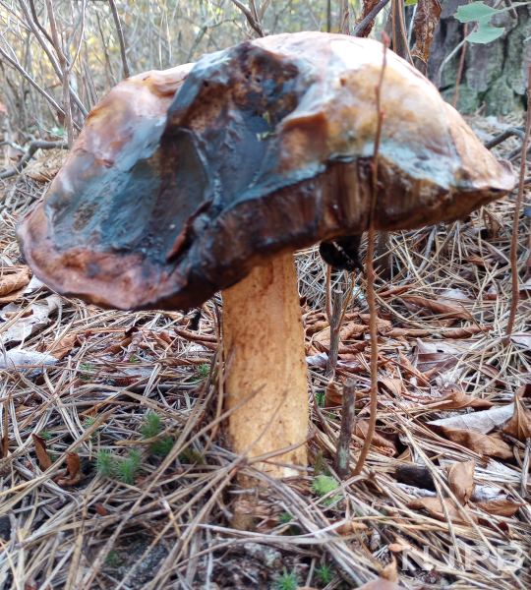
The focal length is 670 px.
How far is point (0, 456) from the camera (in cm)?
24.1
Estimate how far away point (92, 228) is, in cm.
19.7
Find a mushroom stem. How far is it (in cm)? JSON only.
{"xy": [267, 366], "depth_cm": 21.8}
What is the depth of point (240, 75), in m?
0.184
